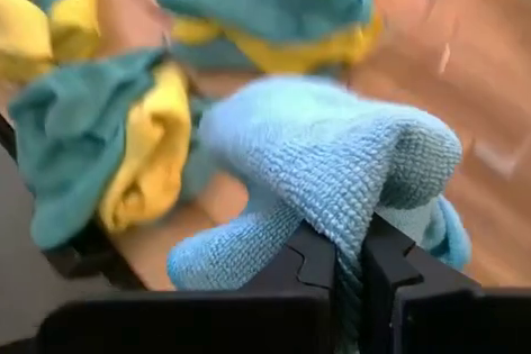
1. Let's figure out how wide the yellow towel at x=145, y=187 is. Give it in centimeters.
Probably around 5.5 cm.
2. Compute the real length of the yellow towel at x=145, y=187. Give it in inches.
I'd put the yellow towel at x=145, y=187 at 6.5 in.
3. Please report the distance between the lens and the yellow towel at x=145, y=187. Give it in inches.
It's roughly 13.1 in from the lens.
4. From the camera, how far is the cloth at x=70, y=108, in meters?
Roughly 0.326 m.
